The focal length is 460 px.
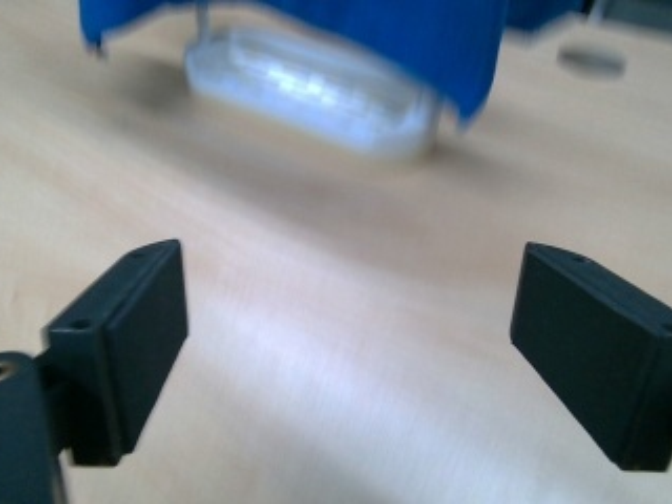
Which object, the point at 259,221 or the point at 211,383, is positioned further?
the point at 259,221

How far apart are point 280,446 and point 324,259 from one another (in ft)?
0.271

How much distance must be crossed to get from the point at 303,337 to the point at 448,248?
0.081 meters

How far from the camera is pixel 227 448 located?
14.5 cm

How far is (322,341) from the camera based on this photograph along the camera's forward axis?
0.174 metres

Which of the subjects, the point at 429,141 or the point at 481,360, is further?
the point at 429,141

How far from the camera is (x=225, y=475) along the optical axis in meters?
0.140

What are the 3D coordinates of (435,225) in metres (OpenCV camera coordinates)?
(0.047, -0.013, 0.221)

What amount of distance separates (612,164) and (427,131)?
112 mm

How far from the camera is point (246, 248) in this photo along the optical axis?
8.00 inches

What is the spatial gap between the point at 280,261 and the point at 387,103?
12.5cm

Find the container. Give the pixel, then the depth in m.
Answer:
(309, 89), 0.279 m

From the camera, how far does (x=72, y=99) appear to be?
282 mm

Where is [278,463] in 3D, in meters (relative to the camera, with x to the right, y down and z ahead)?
(-0.018, 0.067, 0.144)

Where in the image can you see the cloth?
(341,32)

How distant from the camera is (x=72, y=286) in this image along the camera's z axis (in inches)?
7.16

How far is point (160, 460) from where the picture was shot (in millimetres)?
141

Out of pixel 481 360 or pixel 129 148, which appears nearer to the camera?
pixel 481 360

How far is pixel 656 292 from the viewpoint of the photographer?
0.200m
